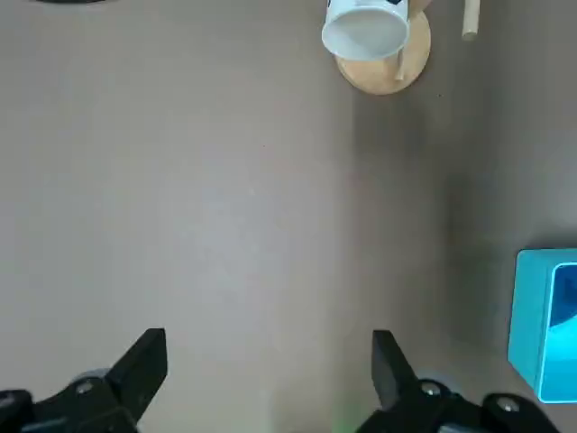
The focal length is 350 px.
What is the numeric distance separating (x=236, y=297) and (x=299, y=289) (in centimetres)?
11.6

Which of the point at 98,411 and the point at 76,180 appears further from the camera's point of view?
the point at 76,180

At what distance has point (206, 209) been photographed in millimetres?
607

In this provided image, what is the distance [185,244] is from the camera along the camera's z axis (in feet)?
2.032

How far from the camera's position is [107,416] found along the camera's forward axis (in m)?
0.078

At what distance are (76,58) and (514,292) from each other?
854 mm

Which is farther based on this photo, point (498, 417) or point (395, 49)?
point (395, 49)

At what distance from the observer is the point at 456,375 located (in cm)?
66.9

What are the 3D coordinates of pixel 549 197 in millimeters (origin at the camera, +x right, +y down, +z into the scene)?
(450, -42, 600)

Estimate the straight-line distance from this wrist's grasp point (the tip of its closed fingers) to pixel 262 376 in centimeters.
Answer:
57.1

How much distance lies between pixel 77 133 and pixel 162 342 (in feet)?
1.882

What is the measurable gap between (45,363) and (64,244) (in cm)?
24.5

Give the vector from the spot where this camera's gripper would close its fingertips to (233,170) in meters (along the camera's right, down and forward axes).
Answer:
(-0.087, -0.138, 0.438)

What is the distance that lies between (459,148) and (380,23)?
12.46 inches

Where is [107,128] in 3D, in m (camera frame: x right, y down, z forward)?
(-0.305, -0.156, 0.581)

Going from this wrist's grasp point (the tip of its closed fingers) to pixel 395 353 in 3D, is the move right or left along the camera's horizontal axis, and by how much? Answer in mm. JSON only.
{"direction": "right", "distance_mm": 44}

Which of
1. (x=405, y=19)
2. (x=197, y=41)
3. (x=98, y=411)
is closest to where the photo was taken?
(x=98, y=411)

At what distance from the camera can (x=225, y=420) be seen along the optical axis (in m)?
0.689

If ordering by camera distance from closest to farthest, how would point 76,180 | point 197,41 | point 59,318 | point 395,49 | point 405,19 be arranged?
point 405,19
point 395,49
point 197,41
point 76,180
point 59,318

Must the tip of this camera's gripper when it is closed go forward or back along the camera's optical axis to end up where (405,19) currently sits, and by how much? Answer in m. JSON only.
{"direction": "forward", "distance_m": 0.187}

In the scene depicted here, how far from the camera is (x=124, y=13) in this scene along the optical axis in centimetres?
54.8

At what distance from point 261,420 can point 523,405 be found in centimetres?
70.5

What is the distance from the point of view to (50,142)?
58.6cm

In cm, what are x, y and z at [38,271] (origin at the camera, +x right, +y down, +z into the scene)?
(-45.8, 9.2, 63.0)

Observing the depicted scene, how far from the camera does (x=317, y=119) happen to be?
577 mm

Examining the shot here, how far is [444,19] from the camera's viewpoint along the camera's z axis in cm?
54.6

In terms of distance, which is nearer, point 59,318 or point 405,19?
point 405,19
